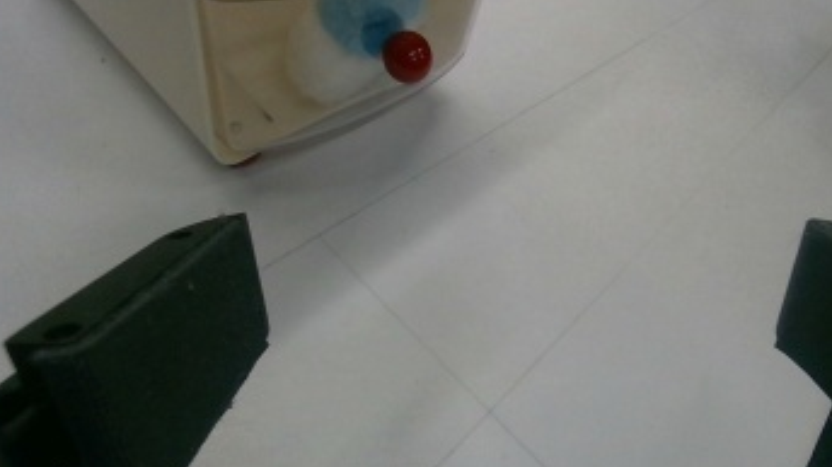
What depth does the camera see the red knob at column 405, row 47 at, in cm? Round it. ~18 cm
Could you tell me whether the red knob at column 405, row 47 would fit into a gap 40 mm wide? Yes
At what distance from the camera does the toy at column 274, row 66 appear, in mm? ~171 mm
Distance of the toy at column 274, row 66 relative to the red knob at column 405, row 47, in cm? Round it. ~4 cm
